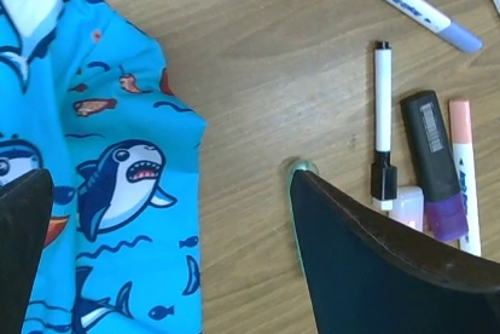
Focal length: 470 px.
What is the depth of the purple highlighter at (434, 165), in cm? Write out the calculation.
Physical size ≈ 2.6 cm
Edge pixels: (416, 170), (453, 162)
Size in pixels = √((453 − 416)² + (170 − 162)²) = 38 px
Distance = focal length × physical size ÷ size in pixels = 470 × 2.6 ÷ 38 = 32.2 cm
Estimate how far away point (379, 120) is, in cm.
30.8
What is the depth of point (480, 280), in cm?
6.5
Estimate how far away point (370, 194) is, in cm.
32.4
